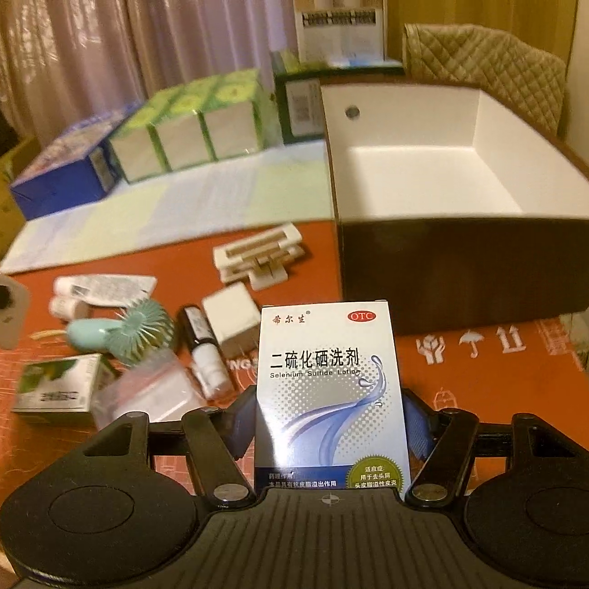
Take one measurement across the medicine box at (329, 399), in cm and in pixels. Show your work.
Actual size ~ 5.2 cm
Endpoints: (257, 402), (401, 398)
Size in the image = sqrt((401 - 257)**2 + (402 - 398)**2) = 144 px
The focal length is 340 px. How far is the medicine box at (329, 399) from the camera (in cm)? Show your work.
Distance from the camera = focal length * actual size / size in the image = 340 * 5.2 / 144 = 12.3 cm
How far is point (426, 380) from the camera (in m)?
0.244
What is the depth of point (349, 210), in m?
0.371
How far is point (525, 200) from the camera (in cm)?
35.3
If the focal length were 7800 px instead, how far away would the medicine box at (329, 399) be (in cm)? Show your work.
Distance from the camera = focal length * actual size / size in the image = 7800 * 5.2 / 144 = 281.7 cm
